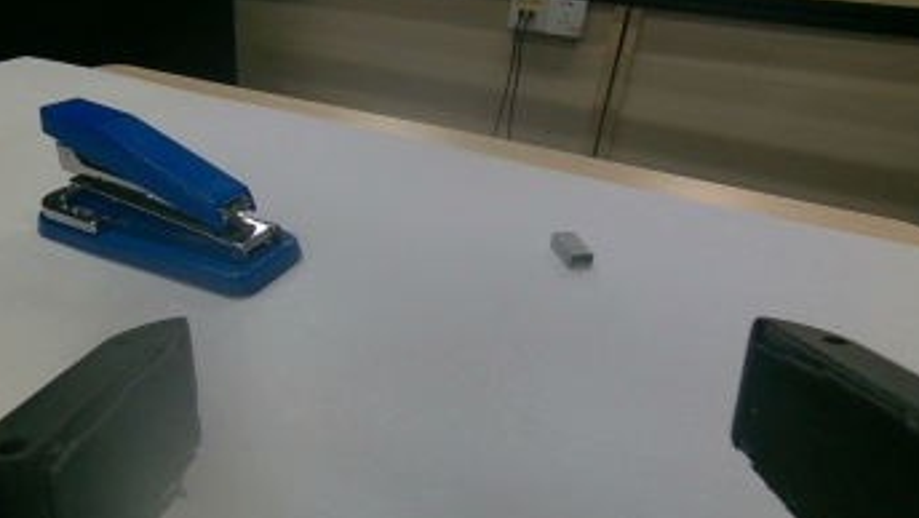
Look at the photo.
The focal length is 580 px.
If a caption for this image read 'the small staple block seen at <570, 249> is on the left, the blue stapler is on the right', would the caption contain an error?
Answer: yes
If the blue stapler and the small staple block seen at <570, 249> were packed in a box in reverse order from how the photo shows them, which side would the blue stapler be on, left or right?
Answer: right
